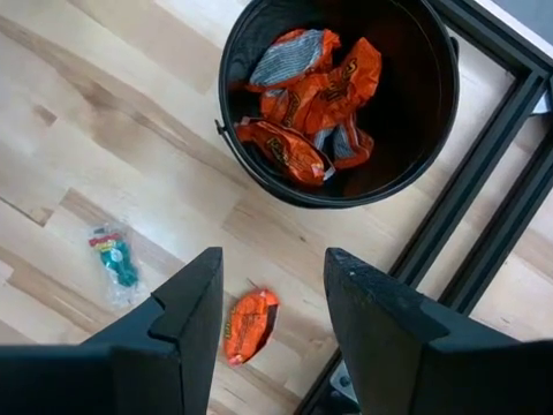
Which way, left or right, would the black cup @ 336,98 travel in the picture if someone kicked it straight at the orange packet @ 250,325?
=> left
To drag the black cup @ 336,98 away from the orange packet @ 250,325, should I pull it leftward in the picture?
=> no
